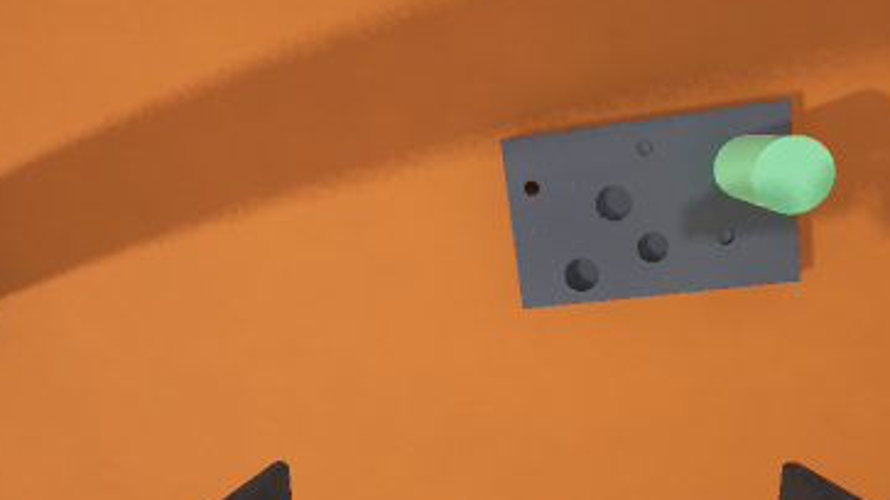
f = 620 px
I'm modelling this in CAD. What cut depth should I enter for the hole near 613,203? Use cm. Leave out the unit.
0.7

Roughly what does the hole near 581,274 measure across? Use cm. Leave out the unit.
1.5

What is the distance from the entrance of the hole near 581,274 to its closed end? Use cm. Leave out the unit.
0.9

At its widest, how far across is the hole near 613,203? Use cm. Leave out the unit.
1.5

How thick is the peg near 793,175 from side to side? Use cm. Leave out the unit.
2.6

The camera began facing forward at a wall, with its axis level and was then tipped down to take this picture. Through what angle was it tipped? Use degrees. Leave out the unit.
75

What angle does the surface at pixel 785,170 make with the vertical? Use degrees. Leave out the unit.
90

